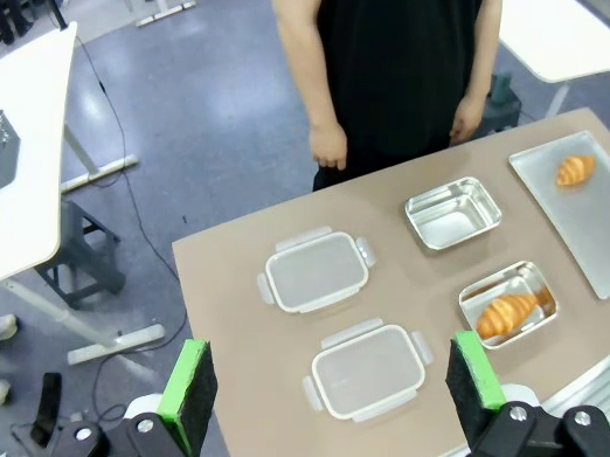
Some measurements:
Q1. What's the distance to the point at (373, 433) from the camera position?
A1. Approx. 0.676m.

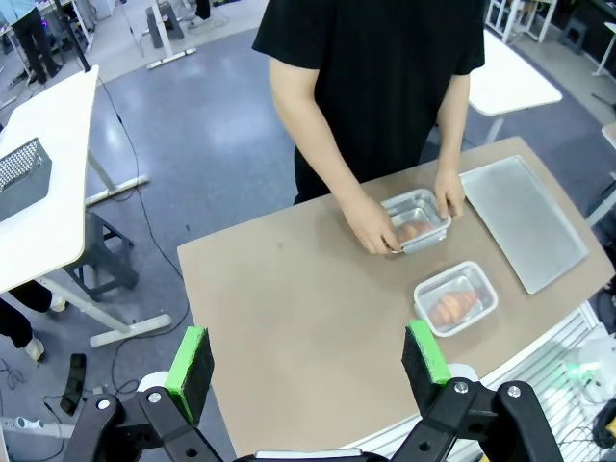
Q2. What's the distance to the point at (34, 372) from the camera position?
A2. Approx. 1.497m.

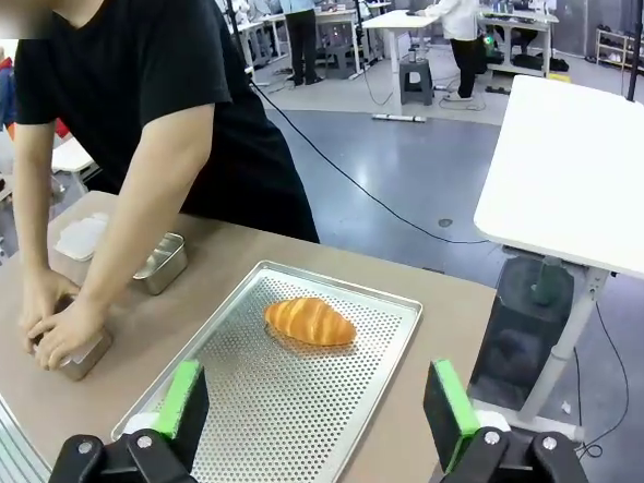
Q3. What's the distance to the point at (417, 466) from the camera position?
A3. Approx. 0.396m.

